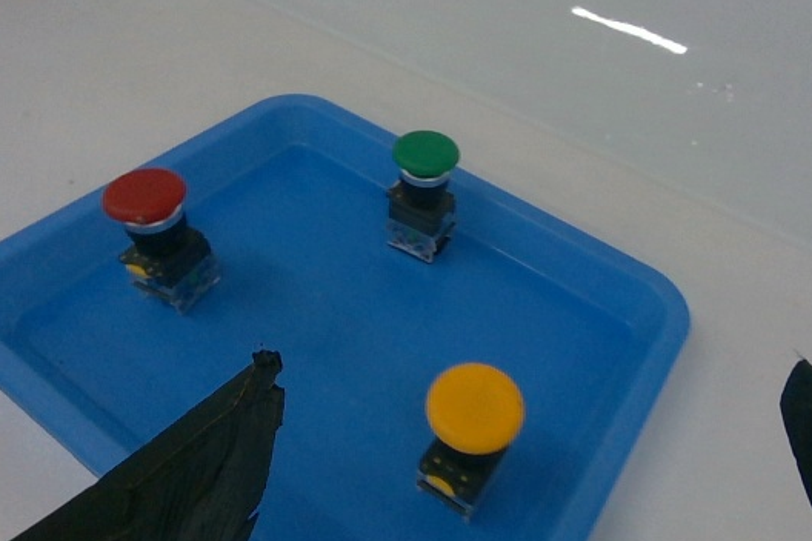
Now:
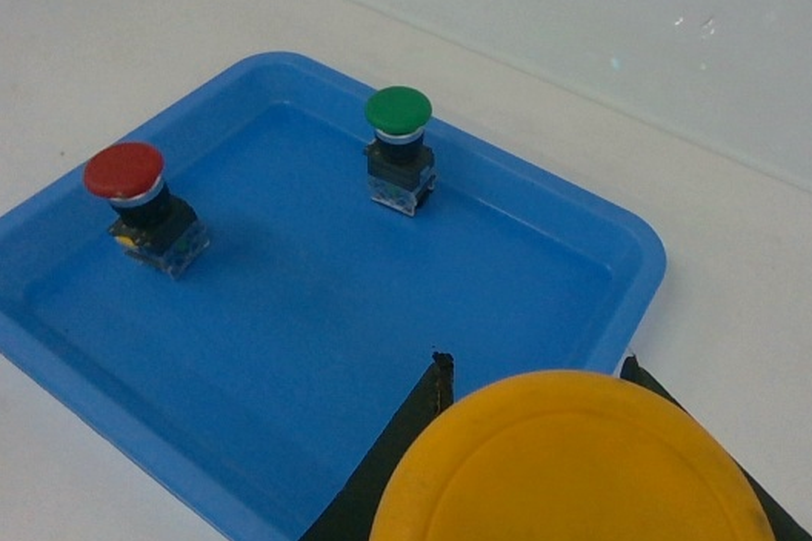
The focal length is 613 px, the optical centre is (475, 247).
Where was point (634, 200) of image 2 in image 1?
[650, 258]
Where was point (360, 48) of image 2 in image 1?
[378, 97]
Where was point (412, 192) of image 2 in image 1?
[432, 238]
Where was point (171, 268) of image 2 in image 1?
[179, 301]
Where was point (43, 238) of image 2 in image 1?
[46, 264]
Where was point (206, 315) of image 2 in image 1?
[213, 353]
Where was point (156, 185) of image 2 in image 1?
[176, 212]
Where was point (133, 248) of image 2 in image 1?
[142, 278]
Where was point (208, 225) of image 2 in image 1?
[219, 260]
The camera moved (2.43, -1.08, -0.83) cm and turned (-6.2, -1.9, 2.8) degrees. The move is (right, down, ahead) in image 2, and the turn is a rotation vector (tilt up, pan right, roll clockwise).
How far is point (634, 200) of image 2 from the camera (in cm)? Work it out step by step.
In image 1: (650, 258)
Lens distortion: small
With the camera's turn undone = (650, 258) rotated by (6.2, 1.9, -2.8) degrees = (672, 182)
Shift in x = 672 - 634 = 38 px
Pixels from centre = 672 - 475 = 197 px
Depth = (focal length * move right - pixels from centre * move ahead) / shift = (613 * 2.43 - 197 * (-0.83)) / 38 = (1489.59 - (-163.51)) / 38 = 1653.1 / 38 = 43.5 cm
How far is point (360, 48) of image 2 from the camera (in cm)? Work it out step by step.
In image 1: (378, 97)
Lens distortion: small
With the camera's turn undone = (378, 97) rotated by (6.2, 1.9, -2.8) degrees = (387, 30)
Shift in x = 387 - 360 = 27 px
Pixels from centre = 387 - 475 = -88 px
Depth = (focal length * move right - pixels from centre * move ahead) / shift = (613 * 2.43 - (-88) * (-0.83)) / 27 = (1489.59 - 73.04) / 27 = 1416.55 / 27 = 52.5 cm
